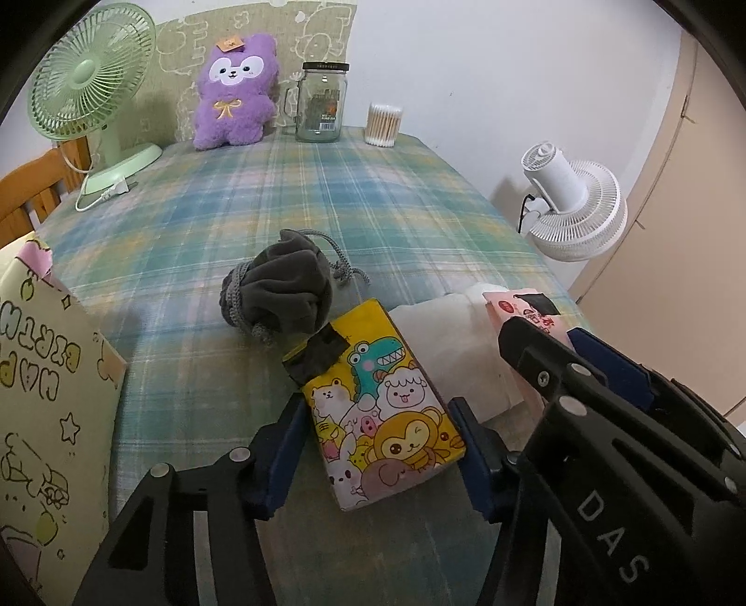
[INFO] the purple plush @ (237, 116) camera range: 31.1cm
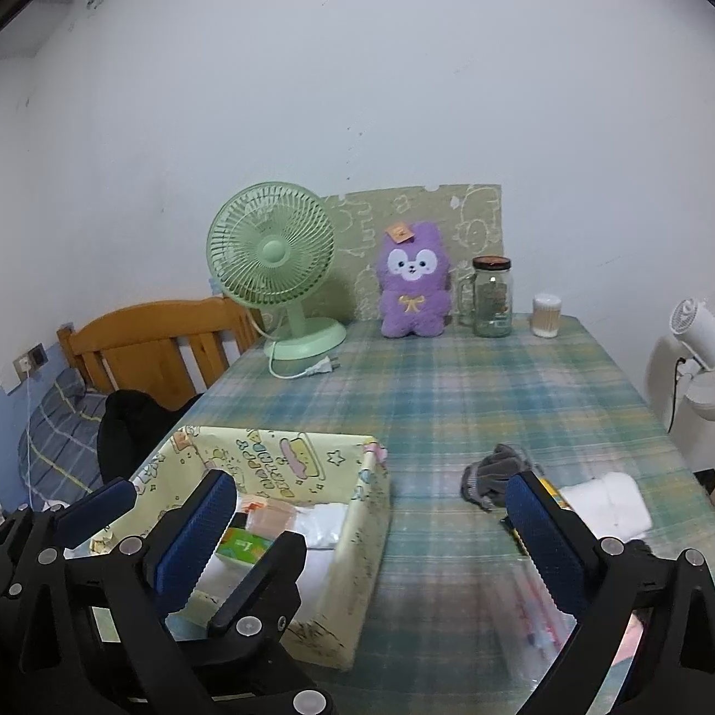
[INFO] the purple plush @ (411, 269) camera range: 59.1cm
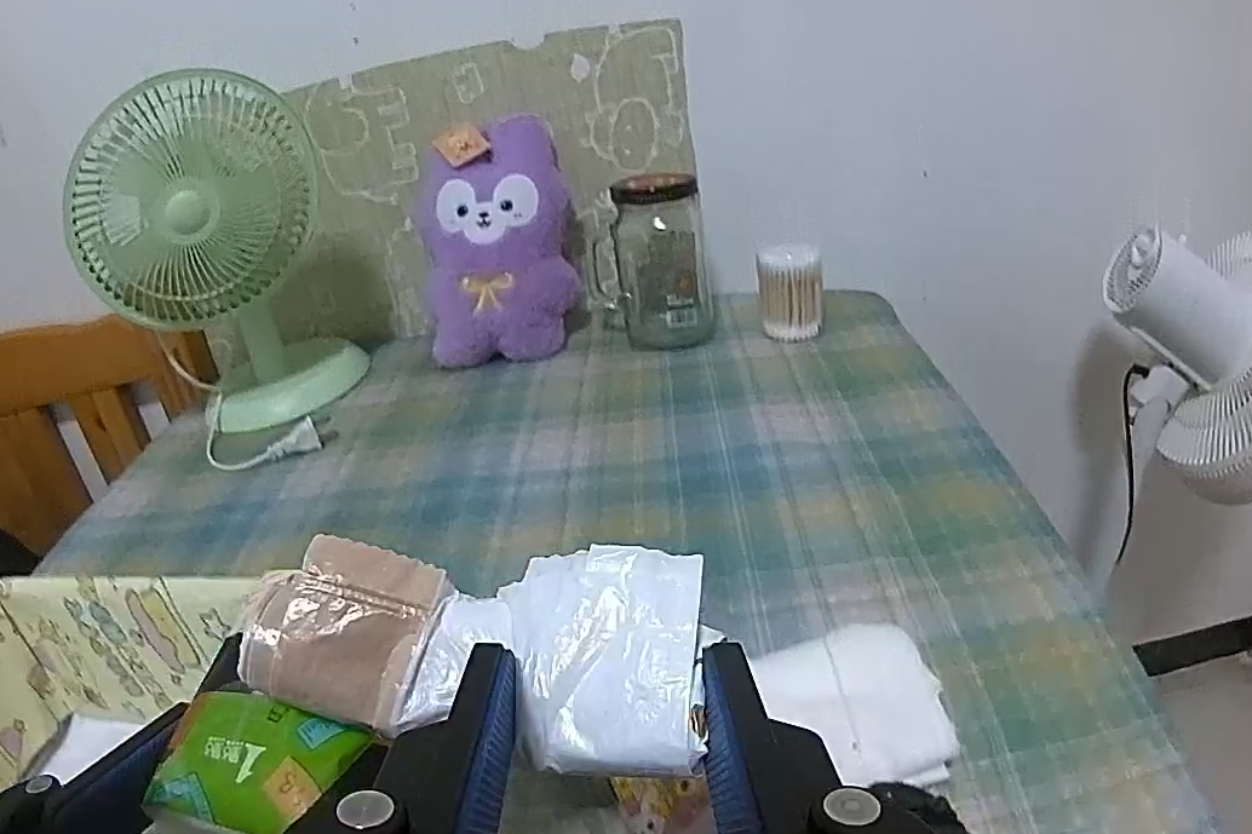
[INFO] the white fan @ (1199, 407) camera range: 54.6cm
